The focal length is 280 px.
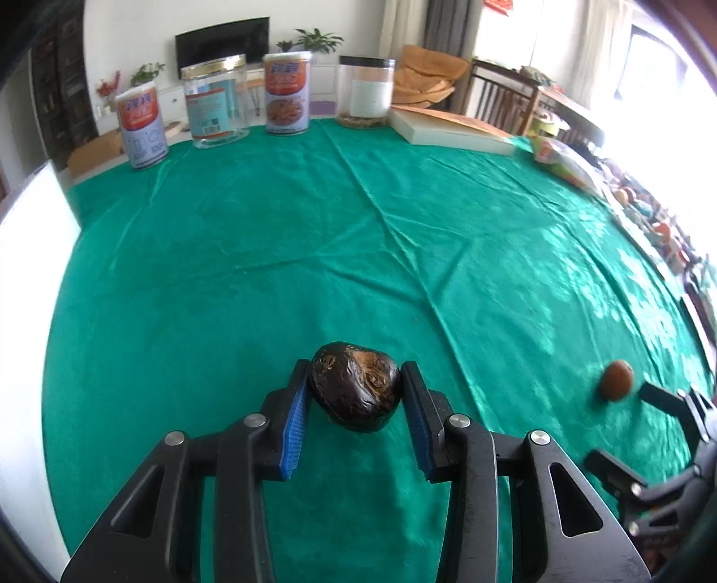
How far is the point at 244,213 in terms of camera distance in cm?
21.0

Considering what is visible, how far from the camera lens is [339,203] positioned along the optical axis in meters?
0.227

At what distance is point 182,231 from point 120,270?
0.210ft

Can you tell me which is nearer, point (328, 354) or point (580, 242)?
point (328, 354)

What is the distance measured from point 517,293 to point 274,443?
0.628ft

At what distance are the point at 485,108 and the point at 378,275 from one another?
7.515 feet

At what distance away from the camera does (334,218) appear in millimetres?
213

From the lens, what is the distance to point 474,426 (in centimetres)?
7.1

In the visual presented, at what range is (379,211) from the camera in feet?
0.738

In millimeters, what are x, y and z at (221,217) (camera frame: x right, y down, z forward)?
(-112, -66, 206)

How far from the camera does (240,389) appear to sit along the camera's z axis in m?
0.126

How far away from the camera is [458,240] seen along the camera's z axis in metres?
0.213

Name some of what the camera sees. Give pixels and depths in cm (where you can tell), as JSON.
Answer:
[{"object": "black-lidded jar", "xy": [366, 89], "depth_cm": 31.1}, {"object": "green tablecloth", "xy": [269, 251], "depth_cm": 18.5}, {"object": "clear jar", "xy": [214, 105]}]

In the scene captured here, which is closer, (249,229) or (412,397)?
(412,397)

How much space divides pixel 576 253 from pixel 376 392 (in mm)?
283

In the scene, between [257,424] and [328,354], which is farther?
[328,354]

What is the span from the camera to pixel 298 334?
0.149 m

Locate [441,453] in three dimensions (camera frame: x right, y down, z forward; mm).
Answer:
(23, 43, 64)
